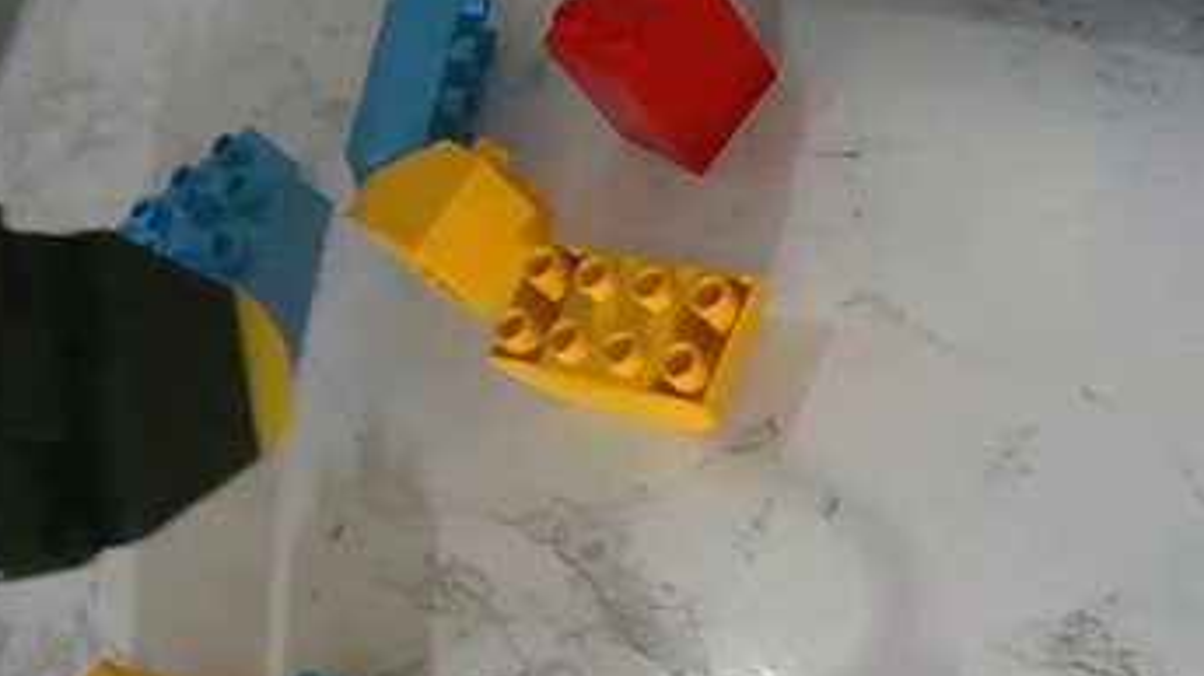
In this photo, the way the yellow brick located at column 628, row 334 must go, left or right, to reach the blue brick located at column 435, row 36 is left.
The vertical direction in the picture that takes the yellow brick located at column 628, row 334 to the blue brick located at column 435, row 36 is up.
